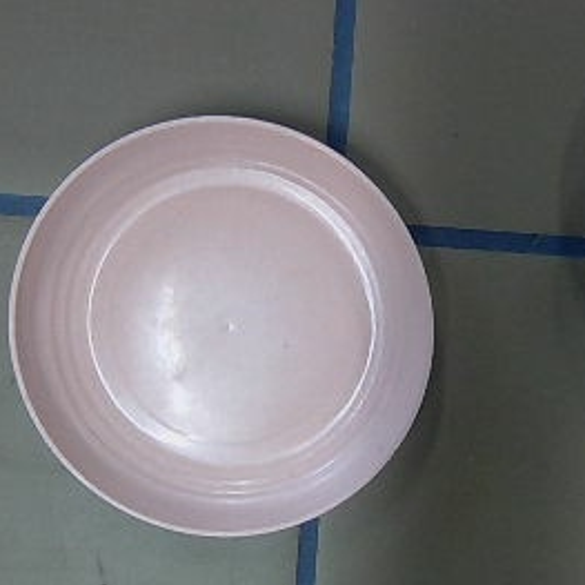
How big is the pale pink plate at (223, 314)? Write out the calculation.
Actual size ~ 20.3 cm
Edge pixels: (10, 326), (430, 326)
Size in the image = 430 - 10 = 420 px
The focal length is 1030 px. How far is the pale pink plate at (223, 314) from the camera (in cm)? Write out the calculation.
Depth = focal length * actual size / size in the image = 1030 * 20.3 / 420 = 49.8 cm
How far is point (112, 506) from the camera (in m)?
0.531
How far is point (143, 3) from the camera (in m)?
0.487
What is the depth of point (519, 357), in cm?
51.9
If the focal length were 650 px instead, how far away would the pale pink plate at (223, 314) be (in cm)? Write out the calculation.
Depth = focal length * actual size / size in the image = 650 * 20.3 / 420 = 31.4 cm
